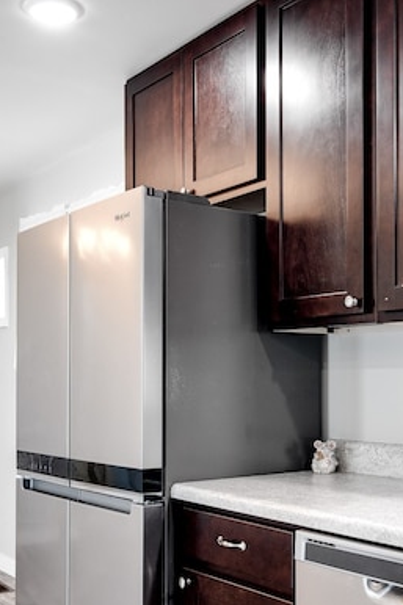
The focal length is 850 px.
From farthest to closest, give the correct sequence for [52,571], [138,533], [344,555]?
[52,571] > [138,533] > [344,555]

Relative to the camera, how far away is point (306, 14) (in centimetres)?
255

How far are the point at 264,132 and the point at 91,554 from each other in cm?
142

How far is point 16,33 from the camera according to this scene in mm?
3058

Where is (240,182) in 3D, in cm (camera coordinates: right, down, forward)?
(13, -38, 276)

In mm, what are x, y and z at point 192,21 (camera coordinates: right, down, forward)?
(-28, -941, 2951)

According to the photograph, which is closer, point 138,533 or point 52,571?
point 138,533

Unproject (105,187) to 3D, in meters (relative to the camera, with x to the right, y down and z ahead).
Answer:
(-0.46, -0.55, 4.17)

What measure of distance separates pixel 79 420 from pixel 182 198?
30.7 inches

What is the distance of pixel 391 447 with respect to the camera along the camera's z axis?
258 centimetres

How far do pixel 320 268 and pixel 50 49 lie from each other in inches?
55.9

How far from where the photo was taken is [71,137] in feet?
14.1

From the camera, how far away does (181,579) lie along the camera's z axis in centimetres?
240

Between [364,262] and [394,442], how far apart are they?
0.65m

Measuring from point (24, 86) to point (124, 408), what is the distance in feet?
5.56

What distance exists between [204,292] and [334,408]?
0.64m

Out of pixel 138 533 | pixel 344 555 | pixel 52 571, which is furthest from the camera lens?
pixel 52 571

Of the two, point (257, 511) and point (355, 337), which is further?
point (355, 337)

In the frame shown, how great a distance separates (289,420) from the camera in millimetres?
2737

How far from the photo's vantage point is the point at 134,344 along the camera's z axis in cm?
245

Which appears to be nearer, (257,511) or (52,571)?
(257,511)

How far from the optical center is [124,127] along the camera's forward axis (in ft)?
12.1

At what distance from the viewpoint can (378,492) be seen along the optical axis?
2.23m
